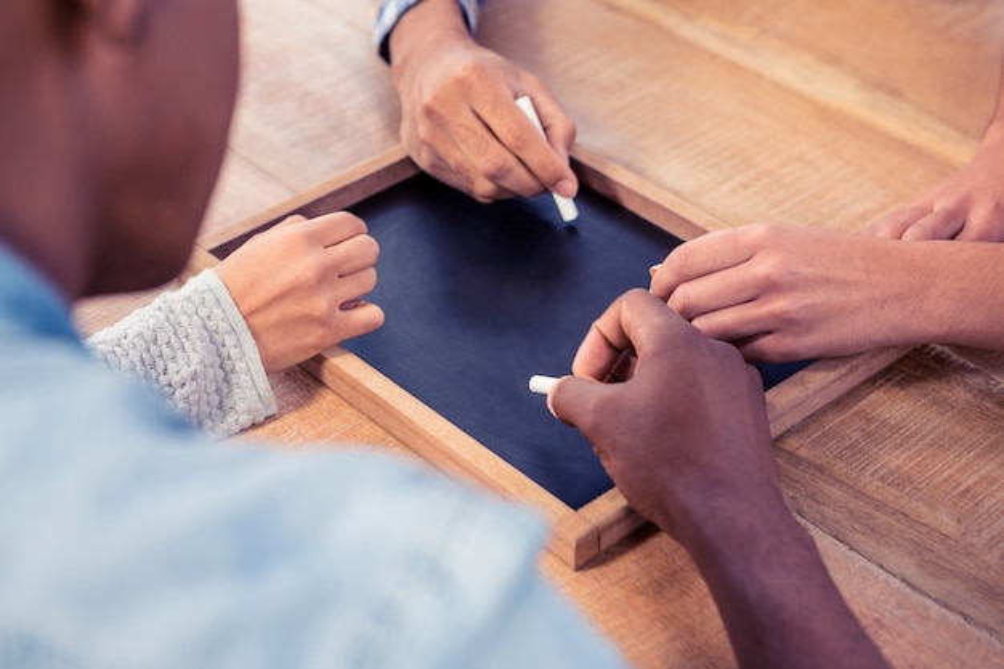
(1) What's the camera's distance to the wooden chalkboard frame?
A: 166.5 cm
B: 305.1 cm
C: 90.8 cm
D: 49.6 cm
Solution: C
(2) The slate chalkboard is how far from the camera?
A: 184.4 cm
B: 56.7 cm
C: 102.2 cm
D: 31.4 cm
Solution: C
(3) What depth does the camera see the piece of chalk held in hand @ (560, 201) at?
A: 108.3 cm
B: 69.6 cm
Solution: A
(4) What's the distance to pixel (658, 438) from the camera position?
A: 47.7 cm
B: 87.0 cm
Solution: B
